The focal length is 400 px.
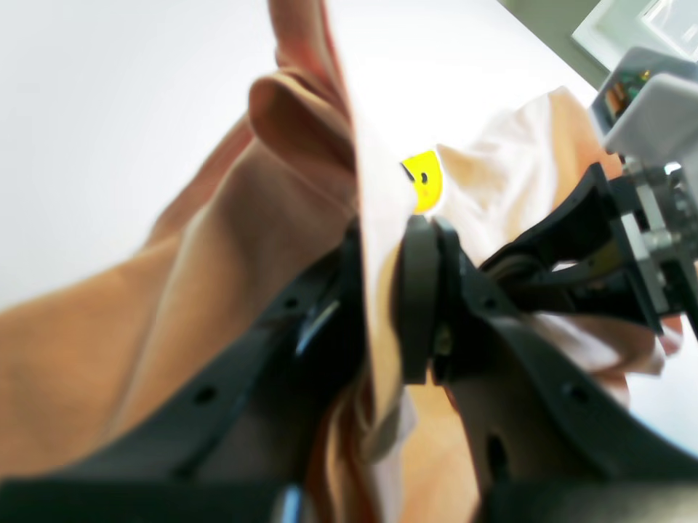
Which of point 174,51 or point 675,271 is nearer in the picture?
point 675,271

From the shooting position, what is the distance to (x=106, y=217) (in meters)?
0.18

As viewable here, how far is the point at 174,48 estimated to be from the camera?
0.23 m

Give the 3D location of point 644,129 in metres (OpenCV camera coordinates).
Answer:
(0.098, -0.044, 0.120)

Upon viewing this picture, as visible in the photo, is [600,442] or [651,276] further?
[651,276]

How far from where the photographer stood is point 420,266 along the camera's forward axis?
95mm

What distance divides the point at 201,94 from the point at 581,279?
211 mm

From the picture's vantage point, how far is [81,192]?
179mm

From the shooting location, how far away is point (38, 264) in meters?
0.16

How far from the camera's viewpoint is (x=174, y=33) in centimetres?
24.0

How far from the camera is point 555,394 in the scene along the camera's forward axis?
0.06 m

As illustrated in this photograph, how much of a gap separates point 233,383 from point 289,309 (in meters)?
0.03

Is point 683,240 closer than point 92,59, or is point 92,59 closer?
point 683,240

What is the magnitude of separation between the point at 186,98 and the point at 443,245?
18.0 cm

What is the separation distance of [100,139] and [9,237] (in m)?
0.06

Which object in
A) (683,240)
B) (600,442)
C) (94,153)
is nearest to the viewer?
(600,442)

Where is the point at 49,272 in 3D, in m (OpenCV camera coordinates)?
(-0.112, 0.004, 0.162)

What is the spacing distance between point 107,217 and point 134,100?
69mm

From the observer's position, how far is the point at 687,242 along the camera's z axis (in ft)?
0.42

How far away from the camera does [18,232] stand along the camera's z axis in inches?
6.52

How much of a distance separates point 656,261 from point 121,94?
0.824ft

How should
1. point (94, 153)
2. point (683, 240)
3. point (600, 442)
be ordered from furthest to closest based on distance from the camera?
point (94, 153), point (683, 240), point (600, 442)

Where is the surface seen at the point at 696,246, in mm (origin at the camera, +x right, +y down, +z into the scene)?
(124, -5, 127)
